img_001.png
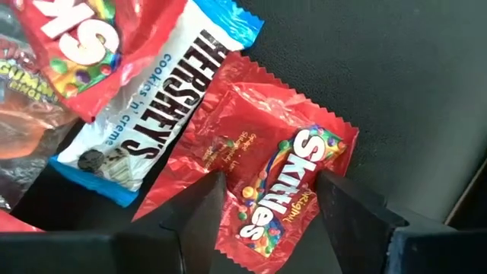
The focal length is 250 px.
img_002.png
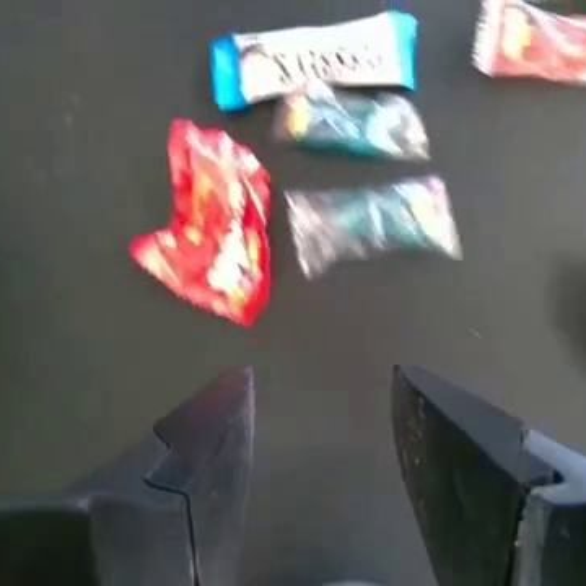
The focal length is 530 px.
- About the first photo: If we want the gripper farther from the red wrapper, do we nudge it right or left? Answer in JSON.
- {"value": "right"}
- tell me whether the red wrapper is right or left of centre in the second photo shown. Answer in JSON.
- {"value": "left"}
